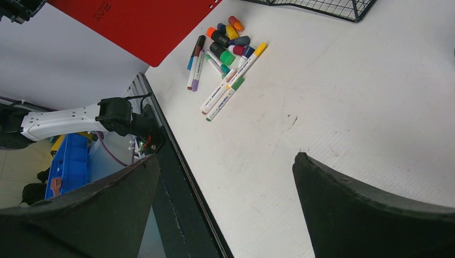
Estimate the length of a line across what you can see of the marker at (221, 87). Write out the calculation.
Real size ≈ 12.1 cm
Opposite edges: (202, 112), (235, 70)
Apparent size = √((235 - 202)² + (112 - 70)²) = 53 px
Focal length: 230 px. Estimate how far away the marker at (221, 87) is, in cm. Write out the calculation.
Distance from the camera = focal length · real size / apparent size = 230 · 12.1 / 53 = 52.5 cm
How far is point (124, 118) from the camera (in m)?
0.581
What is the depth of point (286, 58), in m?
0.439
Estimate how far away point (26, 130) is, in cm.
55.9
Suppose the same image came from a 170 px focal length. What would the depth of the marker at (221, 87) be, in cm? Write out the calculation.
Distance from the camera = focal length · real size / apparent size = 170 · 12.1 / 53 = 38.8 cm
